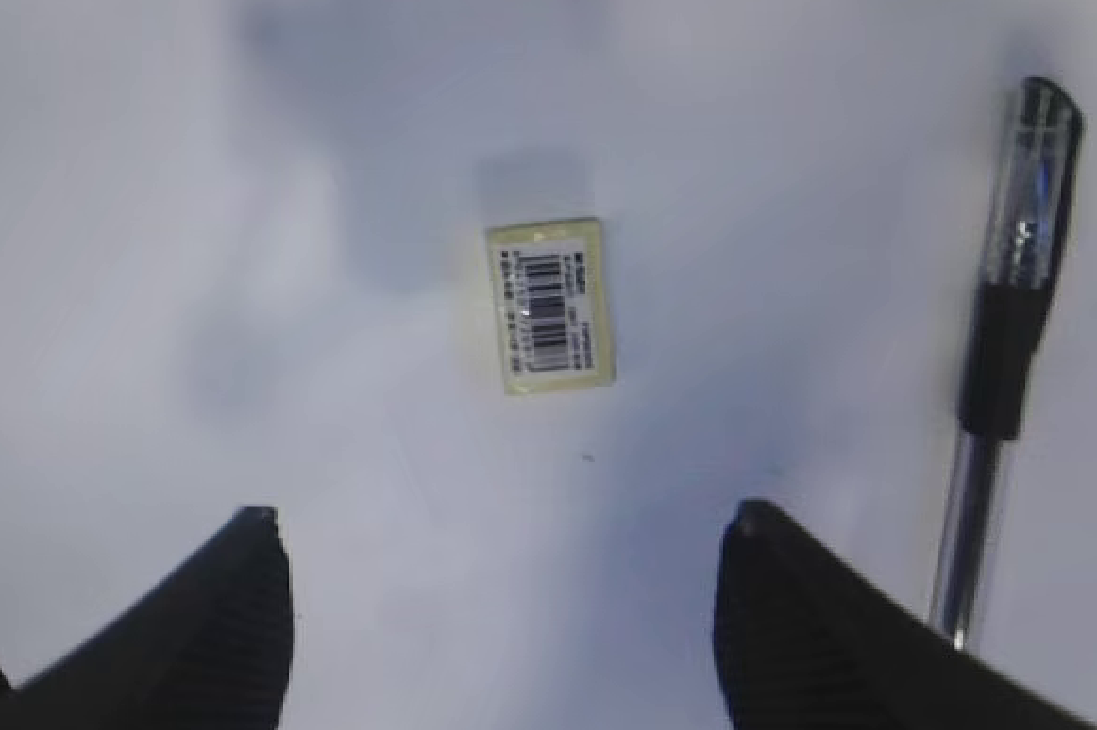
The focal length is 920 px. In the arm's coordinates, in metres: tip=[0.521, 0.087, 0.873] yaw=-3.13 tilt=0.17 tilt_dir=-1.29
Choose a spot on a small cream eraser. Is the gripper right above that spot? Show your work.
Small cream eraser: at (550, 304)
Where the gripper would land: (508, 364)
Error right in the picture ~ 0.009 m
Error up in the picture ~ 0.013 m
Picture right, in the arm's axes = (cos(yaw), sin(yaw)) = (cos(-3.13), sin(-3.13)) = (-1.000, -0.012)
Picture up, in the arm's axes = (-sin(yaw), cos(yaw)) = (0.012, -1.000)
Move = error right * picture right + error up * picture up = 0.009 * (-1.000, -0.012) + 0.013 * (0.012, -1.000) = (-0.009, -0.013) m
Target = tip + move = (0.521, 0.087) + (-0.009, -0.013) = (0.512, 0.074) m
Length of the move = sqrt((-0.009)**2 + (-0.013)**2) = 0.016 m
Lined up (within 0.02 m)? 0.016 < 0.02, so yes
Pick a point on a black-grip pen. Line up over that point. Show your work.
Black-grip pen: at (995, 374)
Where the gripper would land: (508, 364)
Error right in the picture ~ 0.097 m
Error up in the picture ~ 0.001 m
Picture right, in the arm's axes = (cos(yaw), sin(yaw)) = (cos(-3.13), sin(-3.13)) = (-1.000, -0.012)
Picture up, in the arm's axes = (-sin(yaw), cos(yaw)) = (0.012, -1.000)
Move = error right * picture right + error up * picture up = 0.097 * (-1.000, -0.012) + 0.001 * (0.012, -1.000) = (-0.097, -0.002) m
Target = tip + move = (0.521, 0.087) + (-0.097, -0.002) = (0.424, 0.085) m
Length of the move = sqrt((-0.097)**2 + (-0.002)**2) = 0.097 m
Already lined up (within 0.02 m)? 0.097 >= 0.02, so no
